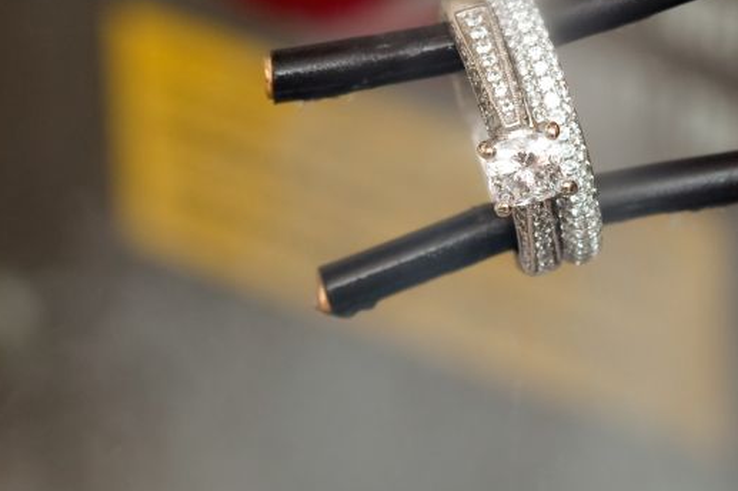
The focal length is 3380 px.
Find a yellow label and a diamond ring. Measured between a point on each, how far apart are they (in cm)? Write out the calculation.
Yellow label: at (387, 189), depth ≈ 38.7 cm
Diamond ring: at (526, 127), depth ≈ 24.4 cm
Offset across the image ≈ 2.1 cm
Depth offset = 38.7 - 24.4 = 14.3 cm
Distance = √(offset across the image² + depth offset²) = √(2.1² + 14.3²) = 14.5 cm
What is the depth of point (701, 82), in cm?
36.0
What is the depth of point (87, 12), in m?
0.40
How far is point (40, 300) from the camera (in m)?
0.42
